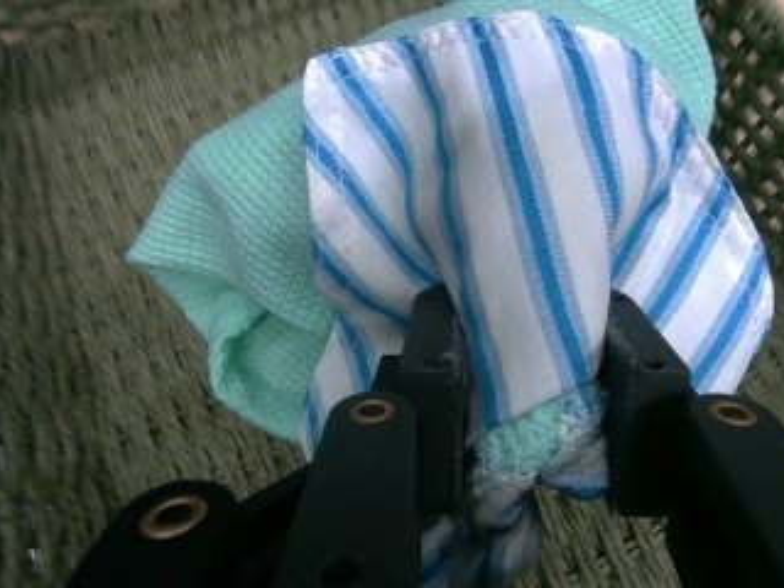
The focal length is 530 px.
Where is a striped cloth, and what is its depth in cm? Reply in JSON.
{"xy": [518, 180], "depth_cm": 8.3}
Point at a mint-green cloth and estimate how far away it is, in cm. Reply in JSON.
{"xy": [221, 248], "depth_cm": 12.0}
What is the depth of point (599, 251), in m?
0.086
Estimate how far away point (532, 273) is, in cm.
8.4
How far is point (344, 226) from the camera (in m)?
0.096
